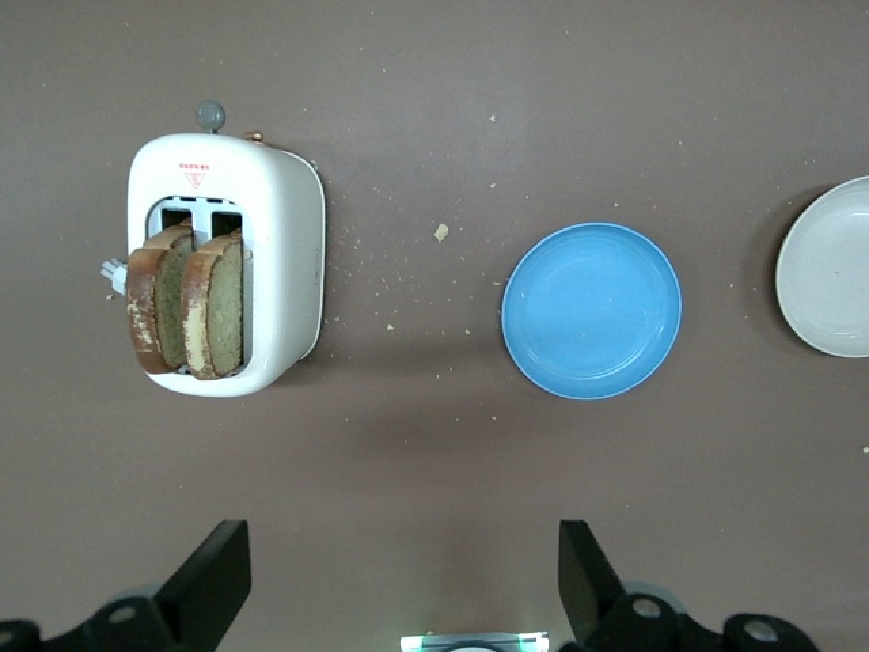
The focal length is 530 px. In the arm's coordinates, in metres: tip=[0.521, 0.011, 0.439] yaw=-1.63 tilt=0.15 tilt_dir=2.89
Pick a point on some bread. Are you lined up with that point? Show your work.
Bread: pixel (212, 272)
Spot straight below the gripper: (440, 294)
Error right in the picture ≈ -0.158 m
Error up in the picture ≈ 0.056 m
Picture right, in the arm's axes = (cos(yaw), sin(yaw)) = (cos(-1.63), sin(-1.63)) = (-0.059, -0.998)
Picture up, in the arm's axes = (-sin(yaw), cos(yaw)) = (0.998, -0.059)
Move = error right · picture right + error up · picture up = -0.158 · (-0.059, -0.998) + 0.056 · (0.998, -0.059) = (0.065, 0.154) m
New position = tip + move = (0.521, 0.011) + (0.065, 0.154) = (0.586, 0.165) m
Length of the move = √(0.065² + 0.154²) = 0.167 m
Lined up (within 0.02 m)? 0.167 ≥ 0.02, so no
